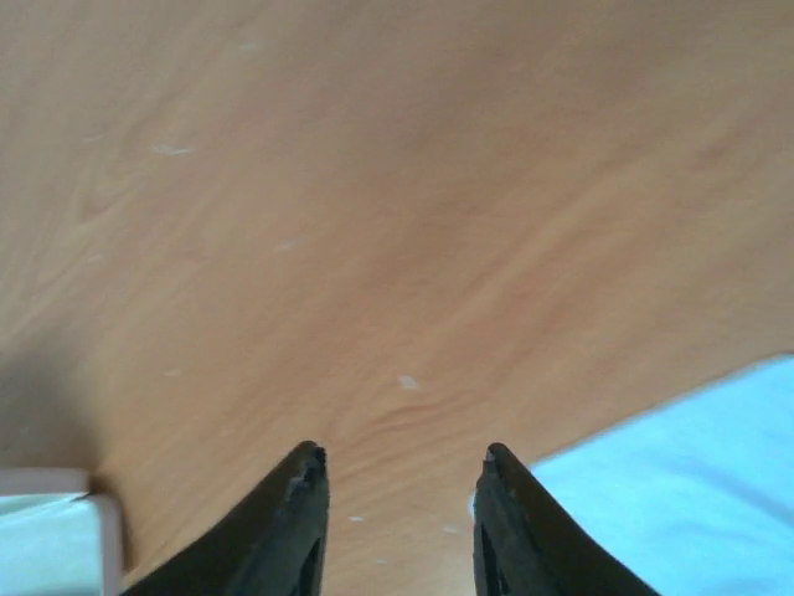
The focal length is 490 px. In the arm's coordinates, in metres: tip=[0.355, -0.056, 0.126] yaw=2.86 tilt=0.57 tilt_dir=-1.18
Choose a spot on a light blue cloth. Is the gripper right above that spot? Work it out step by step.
Light blue cloth: pixel (682, 489)
Spot straight below the gripper: (507, 360)
Offset right in the picture ≈ 0.066 m
Offset up in the picture ≈ -0.047 m
Picture right, in the arm's axes = (cos(yaw), sin(yaw)) = (cos(2.86), sin(2.86)) = (-0.961, 0.278)
Picture up, in the arm's axes = (-sin(yaw), cos(yaw)) = (-0.278, -0.961)
Move = offset right × picture right + offset up × picture up = 0.066 × (-0.961, 0.278) + (-0.047) × (-0.278, -0.961) = (-0.050, 0.064) m
Goal = tip + move = (0.355, -0.056) + (-0.050, 0.064) = (0.305, 0.008) m
Length of the move = √((-0.050)² + 0.064²) = 0.081 m
Lined up (within 0.02 m)? 0.081 ≥ 0.02, so no
